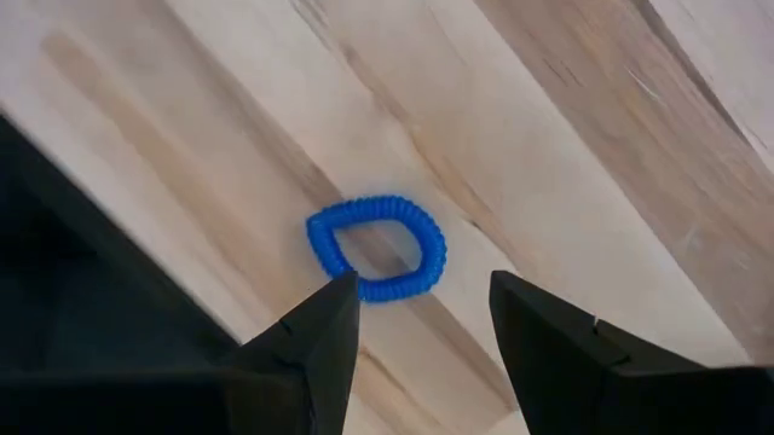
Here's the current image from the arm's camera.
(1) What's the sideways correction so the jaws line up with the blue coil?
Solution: Left 0.5 inches.
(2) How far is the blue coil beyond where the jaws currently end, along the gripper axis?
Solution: 2.2 inches.
